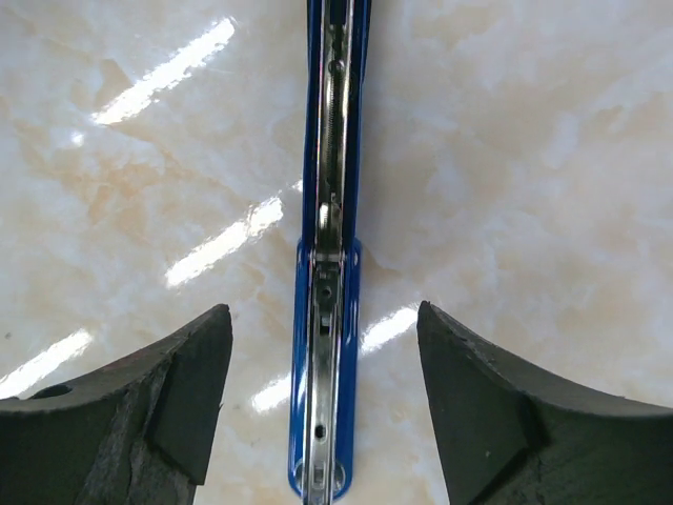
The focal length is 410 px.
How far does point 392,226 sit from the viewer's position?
0.682 ft

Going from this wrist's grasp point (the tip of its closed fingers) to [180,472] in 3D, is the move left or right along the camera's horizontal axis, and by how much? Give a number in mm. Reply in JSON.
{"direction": "left", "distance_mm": 33}

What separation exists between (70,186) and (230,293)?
9.8 centimetres

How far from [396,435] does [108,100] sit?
231 mm

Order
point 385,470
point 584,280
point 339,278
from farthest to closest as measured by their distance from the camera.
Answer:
point 385,470 > point 584,280 > point 339,278

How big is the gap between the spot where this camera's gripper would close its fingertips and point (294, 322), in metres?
0.072

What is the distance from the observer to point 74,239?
0.703 feet

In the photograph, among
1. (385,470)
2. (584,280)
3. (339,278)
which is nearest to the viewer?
(339,278)

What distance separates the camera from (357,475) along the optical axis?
0.779 ft

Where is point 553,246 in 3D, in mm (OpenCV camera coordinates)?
(110, -5, 207)

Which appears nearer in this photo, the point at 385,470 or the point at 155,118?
the point at 155,118

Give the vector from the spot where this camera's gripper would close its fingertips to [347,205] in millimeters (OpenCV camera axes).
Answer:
(9, -42, 33)

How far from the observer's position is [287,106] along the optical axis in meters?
0.198

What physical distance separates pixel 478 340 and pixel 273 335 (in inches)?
5.32

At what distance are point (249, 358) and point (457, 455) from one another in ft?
0.474

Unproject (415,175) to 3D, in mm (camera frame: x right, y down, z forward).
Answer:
(39, -40, 202)

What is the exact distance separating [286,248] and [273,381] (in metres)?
0.075

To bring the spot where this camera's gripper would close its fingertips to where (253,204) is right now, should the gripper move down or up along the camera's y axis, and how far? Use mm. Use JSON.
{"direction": "up", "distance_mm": 46}

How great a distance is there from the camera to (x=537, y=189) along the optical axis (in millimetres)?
202

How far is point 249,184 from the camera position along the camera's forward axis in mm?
206

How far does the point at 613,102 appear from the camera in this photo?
0.633 feet

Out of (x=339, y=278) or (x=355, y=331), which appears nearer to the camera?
(x=339, y=278)

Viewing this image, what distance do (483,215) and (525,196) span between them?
0.022 metres

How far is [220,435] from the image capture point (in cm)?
23.5

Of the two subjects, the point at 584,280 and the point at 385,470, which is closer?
the point at 584,280

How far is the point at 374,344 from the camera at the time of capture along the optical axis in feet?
0.724

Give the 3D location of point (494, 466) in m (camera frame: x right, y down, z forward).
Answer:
(0.031, 0.042, 0.081)
